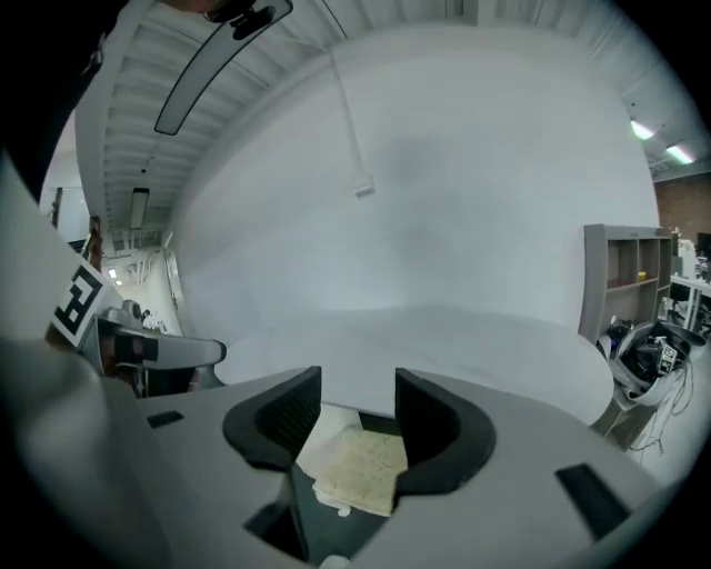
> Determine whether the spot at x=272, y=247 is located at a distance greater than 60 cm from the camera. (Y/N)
Y
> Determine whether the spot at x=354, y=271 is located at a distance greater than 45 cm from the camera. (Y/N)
Y
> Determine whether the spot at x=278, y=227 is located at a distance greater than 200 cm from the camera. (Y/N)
N
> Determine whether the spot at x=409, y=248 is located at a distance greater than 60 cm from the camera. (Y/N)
Y
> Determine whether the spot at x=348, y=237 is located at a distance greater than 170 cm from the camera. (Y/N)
N
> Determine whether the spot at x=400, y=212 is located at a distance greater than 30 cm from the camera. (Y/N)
Y
